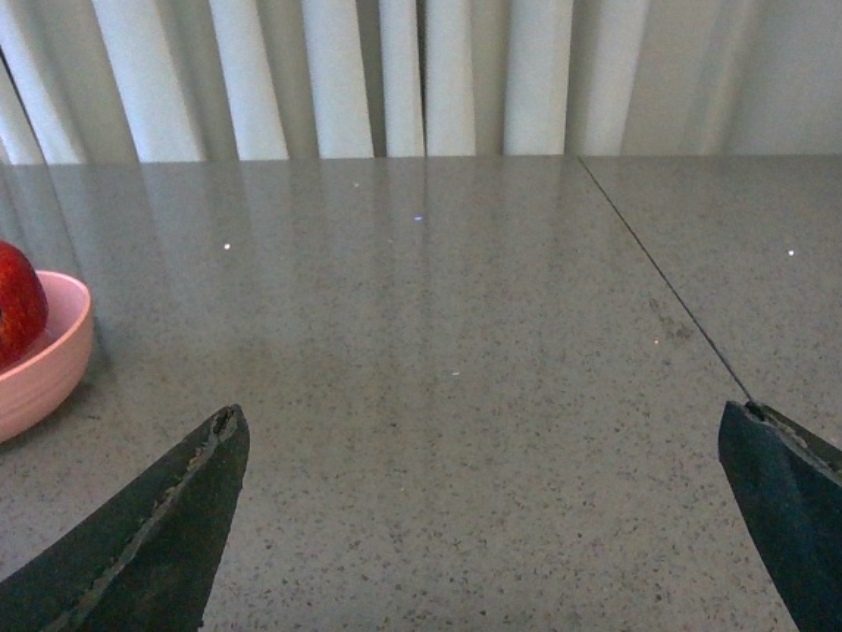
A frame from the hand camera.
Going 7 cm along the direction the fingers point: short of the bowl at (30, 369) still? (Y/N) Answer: Y
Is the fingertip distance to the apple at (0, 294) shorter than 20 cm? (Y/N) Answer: N
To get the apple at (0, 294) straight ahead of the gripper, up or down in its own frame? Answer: It's down.
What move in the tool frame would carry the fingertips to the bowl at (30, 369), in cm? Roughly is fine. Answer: The gripper should go 20 cm to the left, 10 cm down and 15 cm forward.
